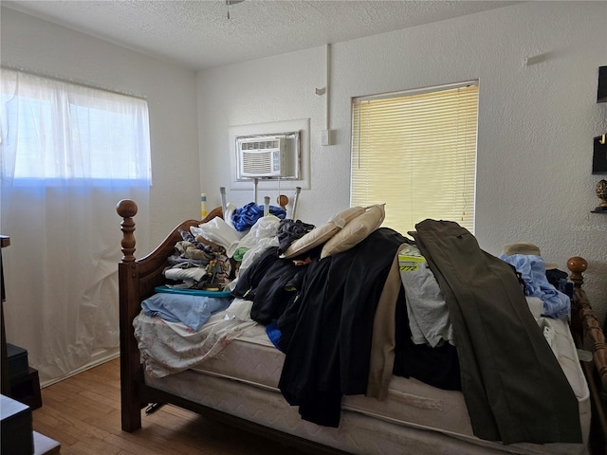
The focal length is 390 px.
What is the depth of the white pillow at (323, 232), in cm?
180.1
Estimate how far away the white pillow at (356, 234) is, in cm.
168.1
